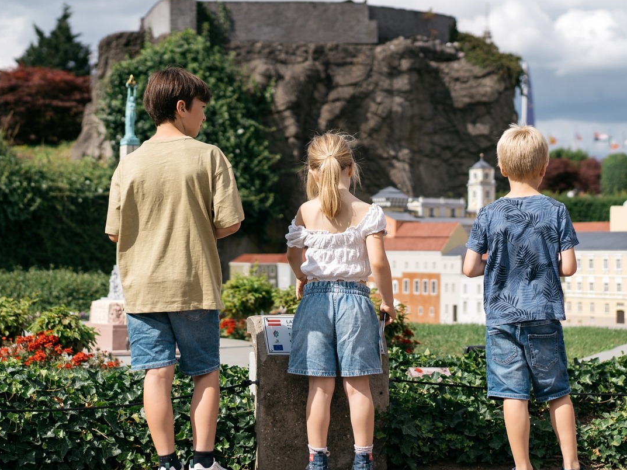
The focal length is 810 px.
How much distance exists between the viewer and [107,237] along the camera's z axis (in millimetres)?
22425

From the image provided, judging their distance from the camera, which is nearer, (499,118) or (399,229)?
(399,229)

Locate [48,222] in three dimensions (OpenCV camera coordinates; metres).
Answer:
(-6.74, -0.33, 20.60)

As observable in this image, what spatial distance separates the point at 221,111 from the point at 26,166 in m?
6.77

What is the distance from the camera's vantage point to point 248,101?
26177mm

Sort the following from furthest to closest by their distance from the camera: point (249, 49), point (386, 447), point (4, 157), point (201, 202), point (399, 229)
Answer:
1. point (249, 49)
2. point (399, 229)
3. point (4, 157)
4. point (386, 447)
5. point (201, 202)

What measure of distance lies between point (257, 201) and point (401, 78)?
8075 millimetres

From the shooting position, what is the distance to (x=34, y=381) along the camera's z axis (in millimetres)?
4436

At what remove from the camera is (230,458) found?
4380 millimetres

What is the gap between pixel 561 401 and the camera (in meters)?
4.00

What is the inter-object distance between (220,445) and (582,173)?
50.5m

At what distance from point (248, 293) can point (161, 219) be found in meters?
8.95

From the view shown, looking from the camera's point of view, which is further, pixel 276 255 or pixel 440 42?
pixel 440 42

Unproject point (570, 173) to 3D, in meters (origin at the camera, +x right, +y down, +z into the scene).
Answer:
(16.01, -3.82, 50.22)

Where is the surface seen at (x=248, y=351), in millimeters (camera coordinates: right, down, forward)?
(-787, 1407, 9759)

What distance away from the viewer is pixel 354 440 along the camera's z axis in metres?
4.10

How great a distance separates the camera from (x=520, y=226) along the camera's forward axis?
3.95 m

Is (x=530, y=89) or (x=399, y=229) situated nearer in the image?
(x=399, y=229)

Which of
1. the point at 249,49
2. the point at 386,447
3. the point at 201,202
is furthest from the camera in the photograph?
the point at 249,49

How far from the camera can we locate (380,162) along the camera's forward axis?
29541 millimetres

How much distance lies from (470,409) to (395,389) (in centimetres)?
47

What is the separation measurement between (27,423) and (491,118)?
2787cm

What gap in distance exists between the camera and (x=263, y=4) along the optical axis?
94.9ft
